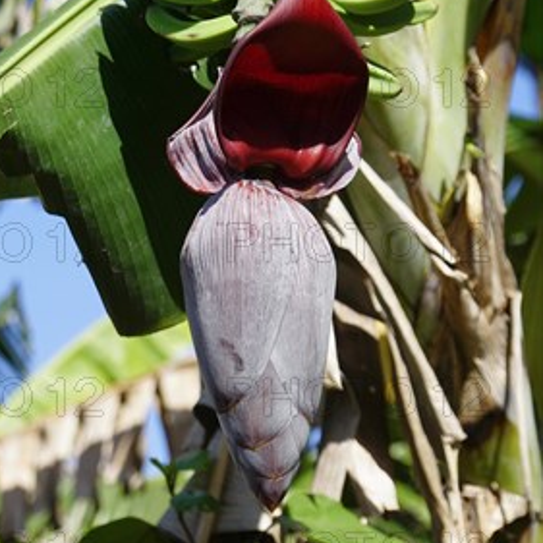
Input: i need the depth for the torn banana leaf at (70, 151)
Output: 1.90 m
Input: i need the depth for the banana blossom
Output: 1.40 m
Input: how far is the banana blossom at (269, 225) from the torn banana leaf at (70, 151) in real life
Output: 0.52 m
